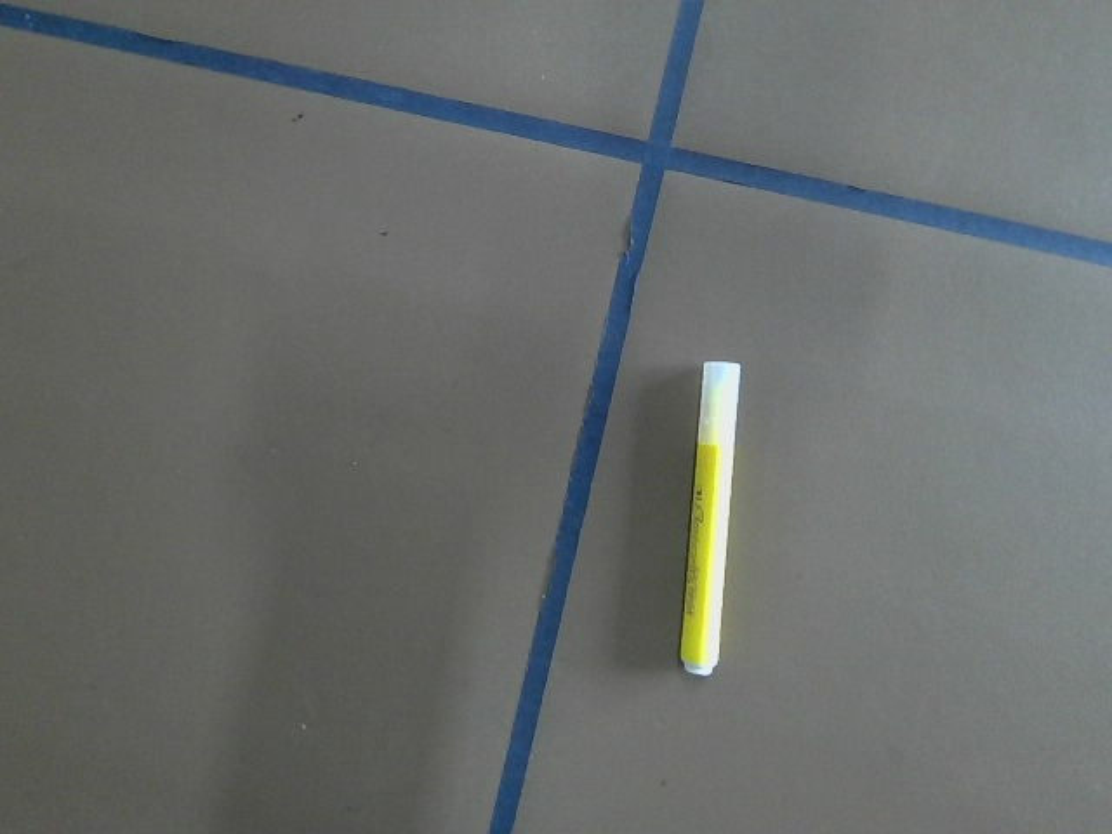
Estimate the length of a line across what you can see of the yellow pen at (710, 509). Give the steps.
Physical size ≈ 13.3 cm
Endpoints: (697, 673), (722, 363)
Apparent size = √((722 - 697)² + (673 - 363)²) = 311 px
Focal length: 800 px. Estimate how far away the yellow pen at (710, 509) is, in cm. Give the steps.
Distance = focal length · physical size / apparent size = 800 · 13.3 / 311 = 34.2 cm
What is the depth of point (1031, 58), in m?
0.357
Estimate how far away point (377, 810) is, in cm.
35.4
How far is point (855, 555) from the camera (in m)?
0.353
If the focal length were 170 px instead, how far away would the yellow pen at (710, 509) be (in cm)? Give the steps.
Distance = focal length · physical size / apparent size = 170 · 13.3 / 311 = 7.3 cm
